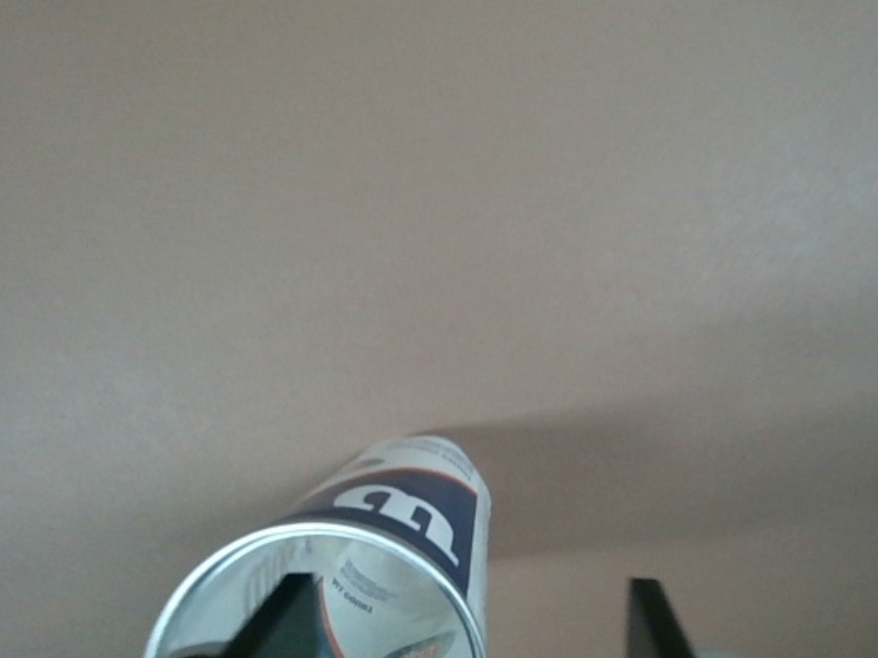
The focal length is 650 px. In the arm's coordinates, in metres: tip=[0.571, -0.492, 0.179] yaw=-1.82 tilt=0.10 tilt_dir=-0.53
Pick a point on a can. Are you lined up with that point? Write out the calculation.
Can: at (391, 538)
Spot straight below the gripper: (472, 624)
Error right in the picture ≈ -0.017 m
Error up in the picture ≈ 0.027 m
Picture right, in the arm's axes = (cos(yaw), sin(yaw)) = (cos(-1.82), sin(-1.82)) = (-0.247, -0.969)
Picture up, in the arm's axes = (-sin(yaw), cos(yaw)) = (0.969, -0.247)
Move = error right × picture right + error up × picture up = -0.017 × (-0.247, -0.969) + 0.027 × (0.969, -0.247) = (0.030, 0.010) m
Goal = tip + move = (0.571, -0.492) + (0.030, 0.010) = (0.601, -0.482) m
Distance to move = √(0.030² + 0.010²) = 0.032 m
Lined up (within 0.02 m)? 0.032 ≥ 0.02, so no
